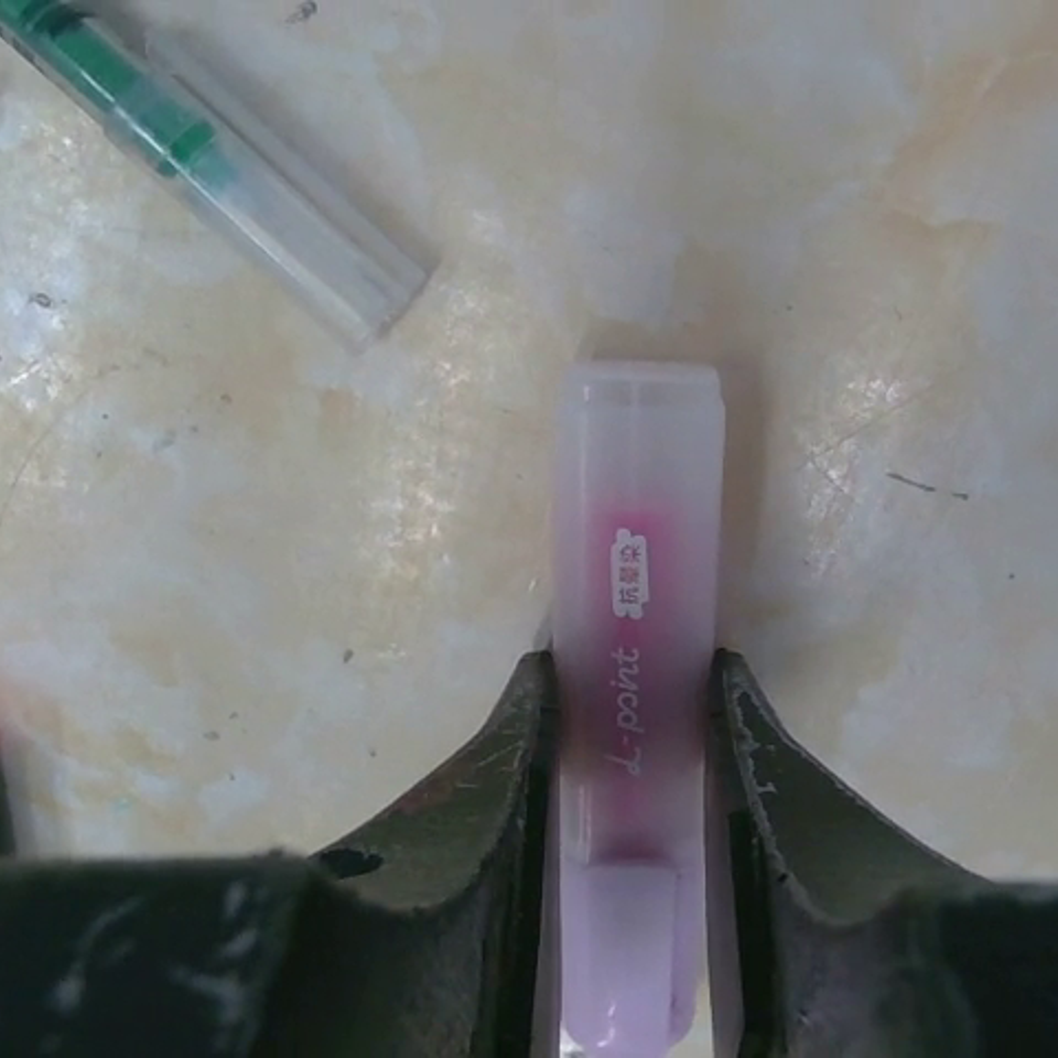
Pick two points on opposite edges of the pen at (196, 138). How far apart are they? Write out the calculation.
Physical size ≈ 1.4 cm
Edges: (161, 178), (232, 100)
Apparent size = √((232 - 161)² + (178 - 100)²) = 105 px
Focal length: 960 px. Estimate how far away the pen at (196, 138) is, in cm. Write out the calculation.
Depth = focal length · physical size / apparent size = 960 · 1.4 / 105 = 12.8 cm
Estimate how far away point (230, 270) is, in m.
0.130
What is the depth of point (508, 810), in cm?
8.5
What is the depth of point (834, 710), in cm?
15.4
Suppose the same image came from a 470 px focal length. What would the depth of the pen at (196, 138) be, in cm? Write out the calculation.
Depth = focal length · physical size / apparent size = 470 · 1.4 / 105 = 6.3 cm
